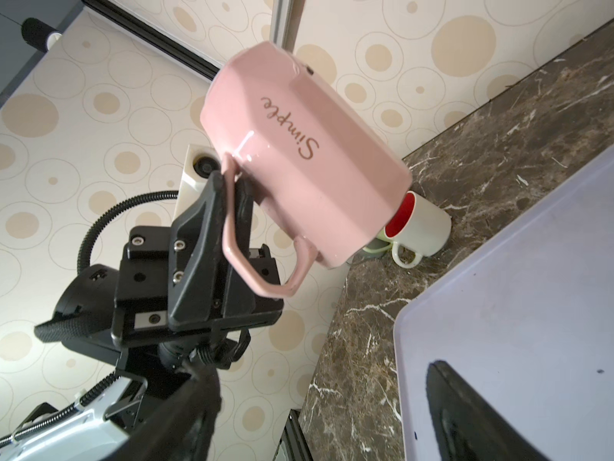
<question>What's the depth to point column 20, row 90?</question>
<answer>26.5 inches</answer>
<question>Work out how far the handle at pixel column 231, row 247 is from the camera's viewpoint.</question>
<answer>5.1 inches</answer>
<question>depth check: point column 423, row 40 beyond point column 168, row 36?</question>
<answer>no</answer>
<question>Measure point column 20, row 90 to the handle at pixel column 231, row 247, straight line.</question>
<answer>35.7 inches</answer>
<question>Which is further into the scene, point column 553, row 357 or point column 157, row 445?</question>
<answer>point column 553, row 357</answer>
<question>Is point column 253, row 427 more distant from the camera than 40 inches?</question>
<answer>no</answer>
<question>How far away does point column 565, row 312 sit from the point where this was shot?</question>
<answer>8.7 inches</answer>
